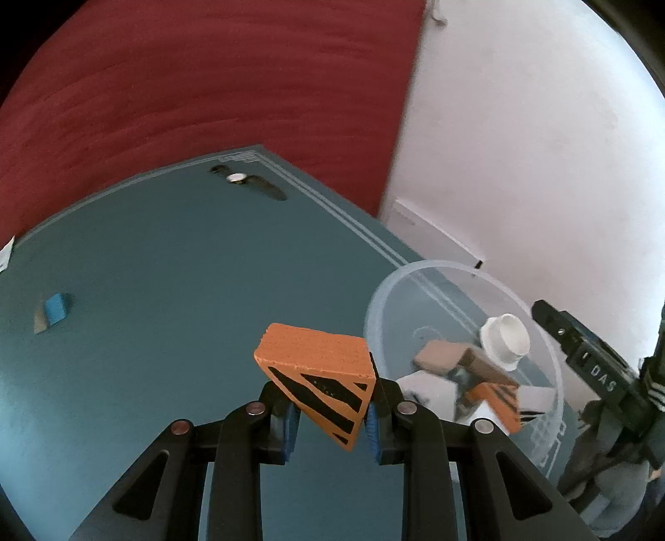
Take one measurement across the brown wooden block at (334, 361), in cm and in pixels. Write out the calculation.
Real span ≈ 3.3 cm
Opposite edges: (295, 403), (357, 337)
Apparent span = √((357 − 295)² + (403 − 337)²) = 91 px
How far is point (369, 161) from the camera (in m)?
0.767
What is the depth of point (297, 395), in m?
0.084
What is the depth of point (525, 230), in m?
0.577
